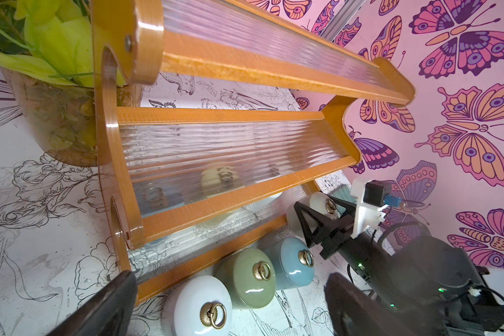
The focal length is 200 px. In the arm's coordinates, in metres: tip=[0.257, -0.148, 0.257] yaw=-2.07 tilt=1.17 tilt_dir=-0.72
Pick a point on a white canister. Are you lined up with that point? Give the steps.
White canister: at (198, 307)
Where the gripper would land if lowered vertically: (150, 314)
Error right in the picture ~ 0.039 m
Error up in the picture ~ 0.003 m
Picture right, in the arm's axes = (cos(yaw), sin(yaw)) = (cos(-2.07), sin(-2.07)) = (-0.479, -0.878)
Picture up, in the arm's axes = (-sin(yaw), cos(yaw)) = (0.878, -0.479)
Move = error right * picture right + error up * picture up = 0.039 * (-0.479, -0.878) + 0.003 * (0.878, -0.479) = (-0.016, -0.036) m
Goal = tip + move = (0.257, -0.148) + (-0.016, -0.036) = (0.241, -0.184) m
Distance to move = sqrt((-0.016)**2 + (-0.036)**2) = 0.039 m
Lined up (within 0.02 m)? 0.039 >= 0.02, so no
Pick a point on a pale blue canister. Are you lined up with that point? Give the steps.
Pale blue canister: at (291, 257)
Where the gripper would land if lowered vertically: (150, 314)
Error right in the picture ~ 0.193 m
Error up in the picture ~ 0.072 m
Picture right, in the arm's axes = (cos(yaw), sin(yaw)) = (cos(-2.07), sin(-2.07)) = (-0.479, -0.878)
Picture up, in the arm's axes = (-sin(yaw), cos(yaw)) = (0.878, -0.479)
Move = error right * picture right + error up * picture up = 0.193 * (-0.479, -0.878) + 0.072 * (0.878, -0.479) = (-0.029, -0.204) m
Goal = tip + move = (0.257, -0.148) + (-0.029, -0.204) = (0.228, -0.352) m
Distance to move = sqrt((-0.029)**2 + (-0.204)**2) = 0.206 m
Lined up (within 0.02 m)? 0.206 >= 0.02, so no
